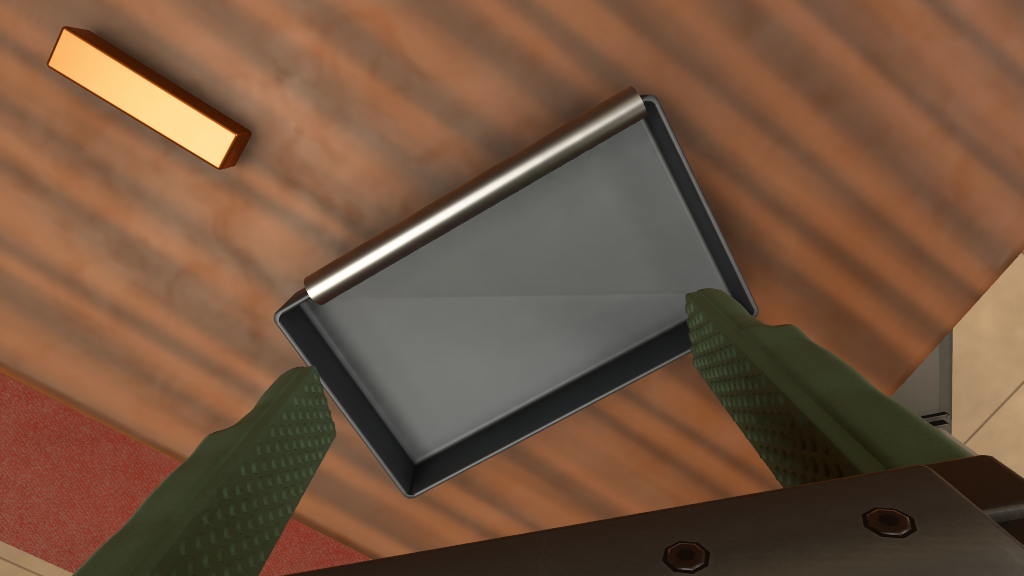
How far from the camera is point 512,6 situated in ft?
1.008

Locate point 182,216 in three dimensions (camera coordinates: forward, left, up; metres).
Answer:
(0.332, 0.178, 0.039)

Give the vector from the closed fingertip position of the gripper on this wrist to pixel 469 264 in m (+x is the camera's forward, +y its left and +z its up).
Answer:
(0.156, 0.022, 0.036)

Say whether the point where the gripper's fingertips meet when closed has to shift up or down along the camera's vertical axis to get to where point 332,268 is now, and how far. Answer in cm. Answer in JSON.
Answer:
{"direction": "up", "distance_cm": 3.3}

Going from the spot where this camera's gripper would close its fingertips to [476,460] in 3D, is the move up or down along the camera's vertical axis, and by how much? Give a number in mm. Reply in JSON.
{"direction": "down", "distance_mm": 73}

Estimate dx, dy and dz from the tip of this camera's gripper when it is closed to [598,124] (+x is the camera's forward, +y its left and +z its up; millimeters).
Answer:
(93, -41, 97)

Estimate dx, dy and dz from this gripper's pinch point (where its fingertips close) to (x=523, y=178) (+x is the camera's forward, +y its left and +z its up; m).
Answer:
(0.099, -0.007, 0.074)

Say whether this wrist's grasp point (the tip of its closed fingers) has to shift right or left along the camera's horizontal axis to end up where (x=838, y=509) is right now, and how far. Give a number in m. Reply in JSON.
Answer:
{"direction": "right", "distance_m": 0.037}

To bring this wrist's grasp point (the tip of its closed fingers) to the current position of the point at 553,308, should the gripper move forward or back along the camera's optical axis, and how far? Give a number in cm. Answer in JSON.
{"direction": "forward", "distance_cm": 16.6}

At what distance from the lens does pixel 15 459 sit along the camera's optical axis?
120.1 centimetres

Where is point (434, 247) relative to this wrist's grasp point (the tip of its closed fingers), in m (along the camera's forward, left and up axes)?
(0.153, 0.041, 0.046)

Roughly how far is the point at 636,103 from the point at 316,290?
173mm

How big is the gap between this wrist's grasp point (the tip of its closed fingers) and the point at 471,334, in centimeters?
17.0

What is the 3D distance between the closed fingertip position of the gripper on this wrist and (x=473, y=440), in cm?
19.3

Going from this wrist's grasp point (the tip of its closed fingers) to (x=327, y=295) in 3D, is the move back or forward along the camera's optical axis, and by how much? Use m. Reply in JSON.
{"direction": "forward", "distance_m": 0.113}

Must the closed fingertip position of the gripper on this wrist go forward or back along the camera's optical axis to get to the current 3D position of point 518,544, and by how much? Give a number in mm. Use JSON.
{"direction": "back", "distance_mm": 113}

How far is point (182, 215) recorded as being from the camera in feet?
1.088

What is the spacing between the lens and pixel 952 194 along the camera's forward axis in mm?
342
